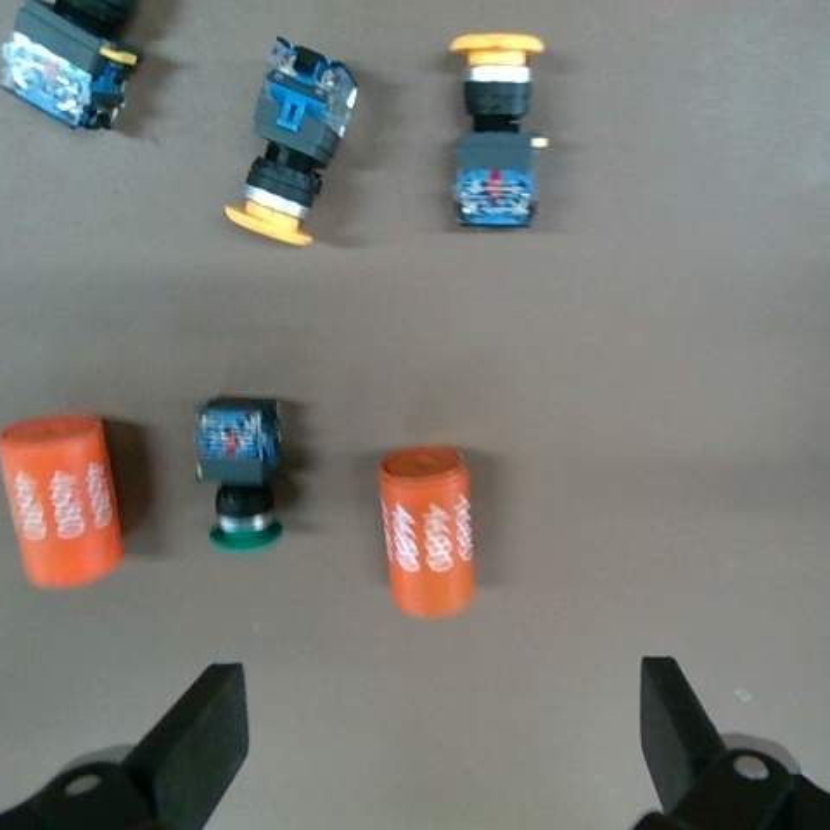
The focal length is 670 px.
Report the longest visible dimension of the orange cylinder near x=56, y=467. [centimetres] Answer in a sentence.
In the real world, the longest dimension of the orange cylinder near x=56, y=467 is about 8.9 cm.

Need depth of the orange cylinder near x=56, y=467 from the camera. [centimetres] Answer in a sentence.
The depth of the orange cylinder near x=56, y=467 is 33.0 cm.

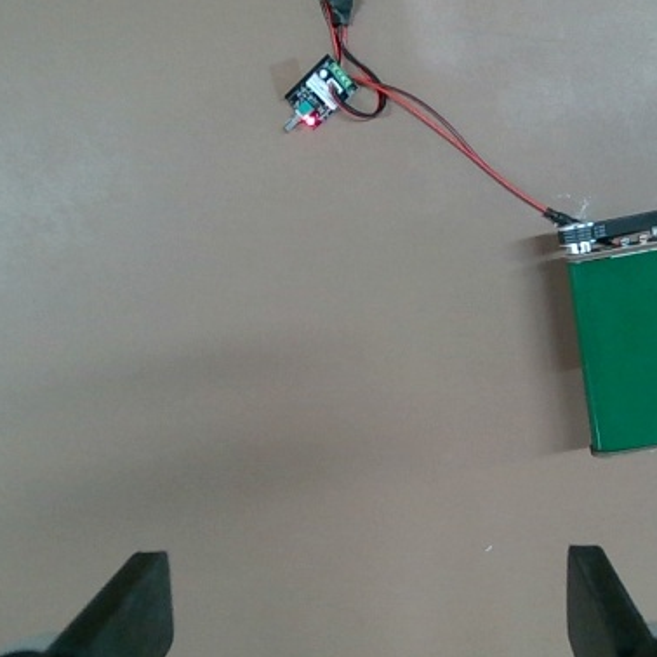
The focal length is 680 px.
Report the longest visible dimension of the small circuit board near x=327, y=84. [centimetres] Answer in a sentence.
In the real world, the longest dimension of the small circuit board near x=327, y=84 is about 6.6 cm.

Need depth of the small circuit board near x=327, y=84 from the camera. [centimetres] Answer in a sentence.
The depth of the small circuit board near x=327, y=84 is 53.0 cm.

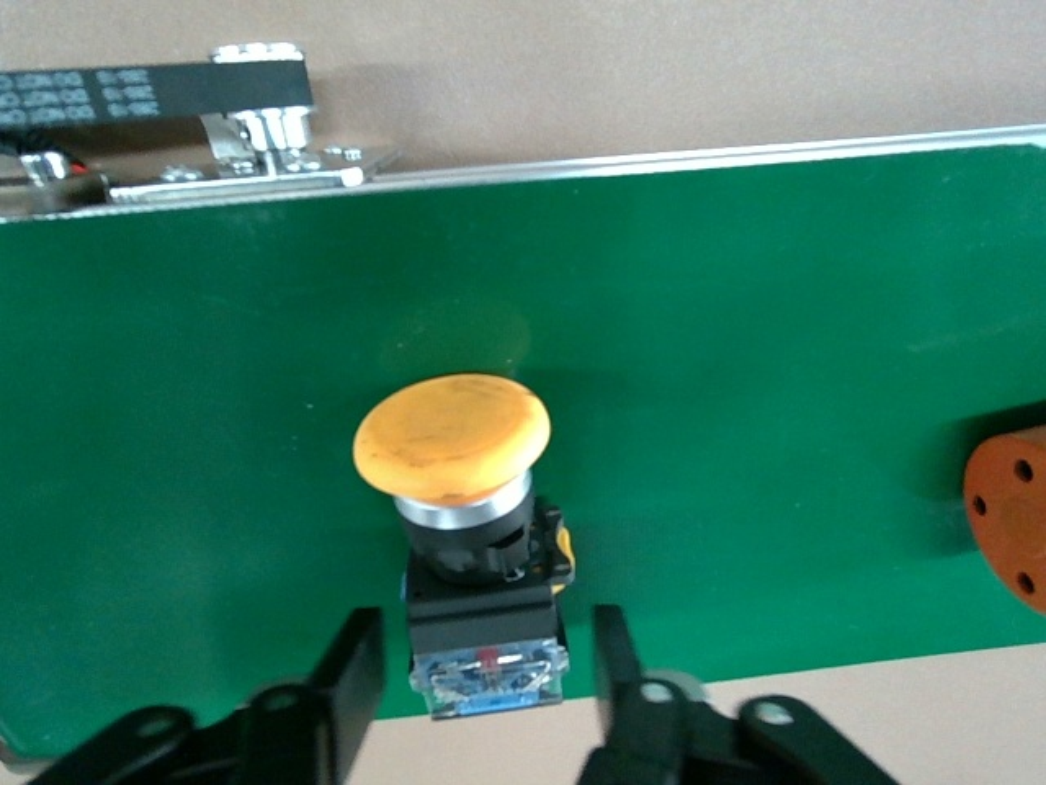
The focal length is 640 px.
Need depth of the yellow-capped button from the camera. [centimetres] Answer in a sentence.
The depth of the yellow-capped button is 12.5 cm.

